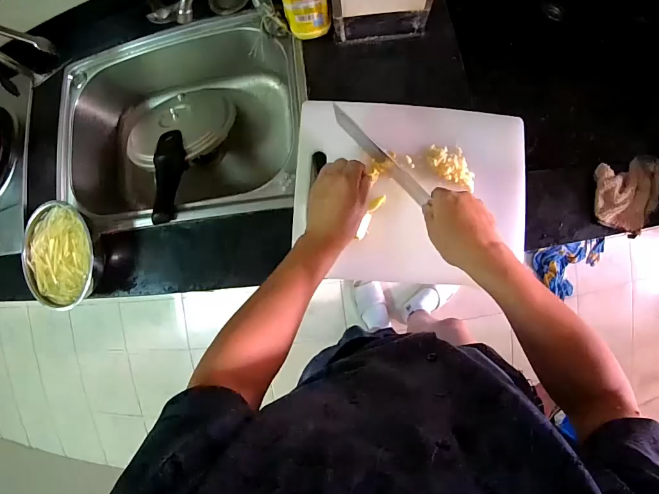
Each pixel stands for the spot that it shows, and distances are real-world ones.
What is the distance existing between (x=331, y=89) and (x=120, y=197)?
20.62 inches

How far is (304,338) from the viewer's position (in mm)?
1080

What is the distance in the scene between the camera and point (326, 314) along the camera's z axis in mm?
1283

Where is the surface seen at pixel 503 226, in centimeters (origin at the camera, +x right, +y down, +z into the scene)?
(26.8, -2.9, 56.2)

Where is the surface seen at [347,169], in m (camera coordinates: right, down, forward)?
(0.024, -0.101, 0.509)

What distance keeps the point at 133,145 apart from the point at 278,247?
406 millimetres

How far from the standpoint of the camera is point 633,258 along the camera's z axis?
1.16 metres

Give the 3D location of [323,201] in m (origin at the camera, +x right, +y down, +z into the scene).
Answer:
(-0.008, -0.057, 0.494)

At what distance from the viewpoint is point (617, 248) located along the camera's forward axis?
117.9 centimetres

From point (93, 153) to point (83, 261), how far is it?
313mm

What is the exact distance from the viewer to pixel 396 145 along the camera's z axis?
1.906ft

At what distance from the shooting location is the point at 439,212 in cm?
43.8

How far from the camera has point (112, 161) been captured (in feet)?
2.53

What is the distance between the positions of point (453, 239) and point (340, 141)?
0.850ft

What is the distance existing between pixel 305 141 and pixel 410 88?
0.22 metres

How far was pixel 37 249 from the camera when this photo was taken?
1.889ft

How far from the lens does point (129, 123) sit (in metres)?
0.78
